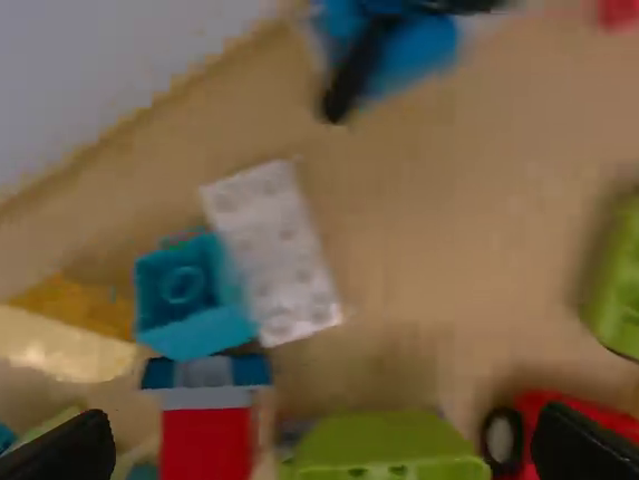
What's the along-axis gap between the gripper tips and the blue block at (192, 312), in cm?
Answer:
5.5
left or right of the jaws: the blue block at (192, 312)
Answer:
left
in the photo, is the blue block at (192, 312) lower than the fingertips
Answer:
no
